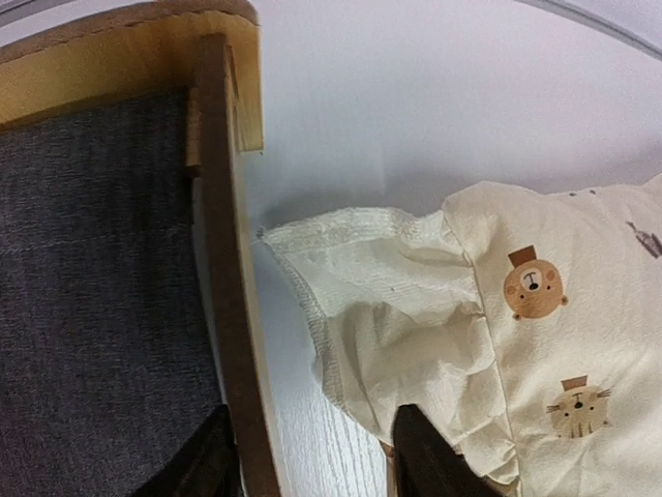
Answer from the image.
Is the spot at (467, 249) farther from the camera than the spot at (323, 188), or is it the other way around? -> the spot at (323, 188)
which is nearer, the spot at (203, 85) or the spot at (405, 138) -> the spot at (203, 85)
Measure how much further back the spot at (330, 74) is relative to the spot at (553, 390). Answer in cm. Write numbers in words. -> nine centimetres
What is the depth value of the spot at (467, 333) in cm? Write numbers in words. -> fourteen centimetres
